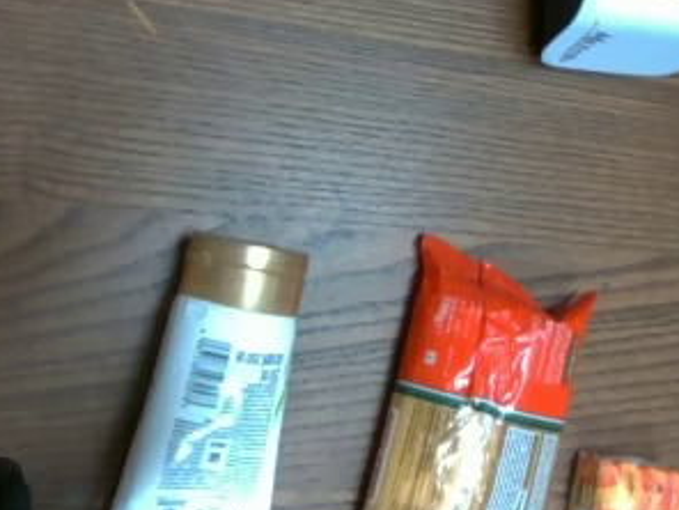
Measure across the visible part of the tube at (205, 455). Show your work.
Physical span ≈ 5.5 cm
Edges: (136, 438), (274, 472)
Span in pixels = √((274 - 136)² + (472 - 438)²) = 142 px
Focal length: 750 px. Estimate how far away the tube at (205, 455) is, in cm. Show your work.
Depth = focal length · physical span / span in pixels = 750 · 5.5 / 142 = 29.0 cm
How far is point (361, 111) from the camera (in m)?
0.353
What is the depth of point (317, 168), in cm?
34.4
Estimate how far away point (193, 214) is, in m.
0.324
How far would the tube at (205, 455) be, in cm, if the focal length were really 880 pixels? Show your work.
Depth = focal length · physical span / span in pixels = 880 · 5.5 / 142 = 34.1 cm
